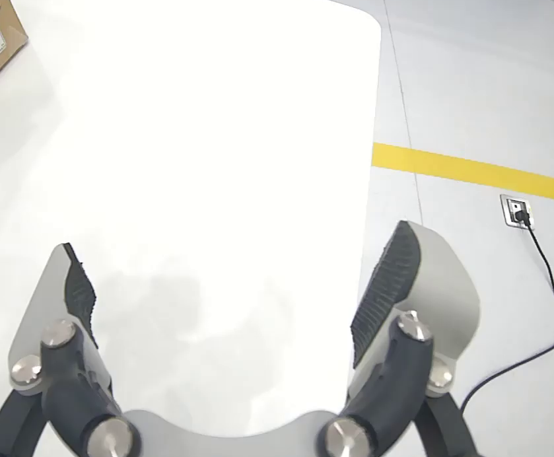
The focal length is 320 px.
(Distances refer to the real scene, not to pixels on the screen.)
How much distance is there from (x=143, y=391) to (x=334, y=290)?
5.47 inches

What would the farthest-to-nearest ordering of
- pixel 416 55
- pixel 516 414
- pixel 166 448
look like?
pixel 416 55, pixel 516 414, pixel 166 448

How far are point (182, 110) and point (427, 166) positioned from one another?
1.003 m

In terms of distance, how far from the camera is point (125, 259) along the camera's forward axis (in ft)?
0.683

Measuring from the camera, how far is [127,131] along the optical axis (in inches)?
9.45

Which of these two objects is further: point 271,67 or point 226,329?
point 271,67

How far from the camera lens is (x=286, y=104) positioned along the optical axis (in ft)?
0.928

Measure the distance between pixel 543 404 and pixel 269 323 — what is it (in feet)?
3.311

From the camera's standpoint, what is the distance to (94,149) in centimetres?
22.9

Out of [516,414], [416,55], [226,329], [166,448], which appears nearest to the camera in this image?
[166,448]

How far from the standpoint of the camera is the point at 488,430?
78.8 cm

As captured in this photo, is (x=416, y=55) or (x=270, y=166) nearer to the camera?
(x=270, y=166)

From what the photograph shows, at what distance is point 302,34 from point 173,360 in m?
0.326

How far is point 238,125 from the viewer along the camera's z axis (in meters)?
0.264

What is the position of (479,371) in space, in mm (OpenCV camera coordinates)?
(505, 361, 843)

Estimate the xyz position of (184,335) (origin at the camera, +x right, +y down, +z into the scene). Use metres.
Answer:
(-0.060, 0.070, 0.202)

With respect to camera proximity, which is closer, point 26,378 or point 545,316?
point 26,378

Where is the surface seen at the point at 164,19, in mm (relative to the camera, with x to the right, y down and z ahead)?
(-113, -207, 291)

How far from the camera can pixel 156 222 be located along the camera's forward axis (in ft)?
0.725

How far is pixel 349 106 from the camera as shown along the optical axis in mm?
298

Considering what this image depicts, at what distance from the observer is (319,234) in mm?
246

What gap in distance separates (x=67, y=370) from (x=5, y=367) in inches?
6.53

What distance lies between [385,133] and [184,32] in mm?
933
